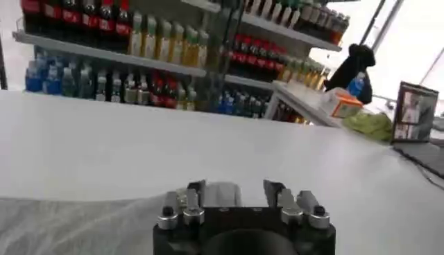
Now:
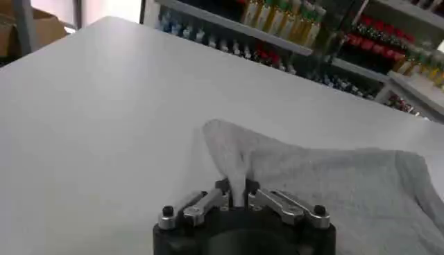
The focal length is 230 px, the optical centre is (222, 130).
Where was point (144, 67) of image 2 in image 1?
out of view
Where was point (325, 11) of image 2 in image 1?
[208, 35]
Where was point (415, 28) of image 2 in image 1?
[288, 42]
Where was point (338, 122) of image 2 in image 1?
[200, 151]
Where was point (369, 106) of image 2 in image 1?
[241, 123]
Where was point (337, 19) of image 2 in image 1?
[220, 41]
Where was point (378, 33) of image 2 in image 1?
[258, 49]
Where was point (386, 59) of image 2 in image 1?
[270, 70]
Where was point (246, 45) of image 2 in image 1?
[142, 74]
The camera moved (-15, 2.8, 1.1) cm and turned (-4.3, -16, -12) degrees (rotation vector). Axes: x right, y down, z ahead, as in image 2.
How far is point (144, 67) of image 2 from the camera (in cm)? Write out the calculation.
In image 1: out of view, so can't triangulate
Estimated depth ≈ 37.6 cm
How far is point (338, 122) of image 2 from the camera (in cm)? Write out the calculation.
In image 1: (200, 151)
Lens distortion: small
Without the rotation = (200, 151) rotated by (4.3, 16, 12) degrees = (262, 136)
Disparity in x = 262 - 338 = -76 px
Pixels from centre = 262 - 222 = 40 px
Depth = (focal length * move right - pixels from centre * move ahead) / disparity = (230 * (-15) - 40 * 1.1) / (-76) = (-3450 - 44) / (-76) = -3494 / (-76) = 46.0 cm
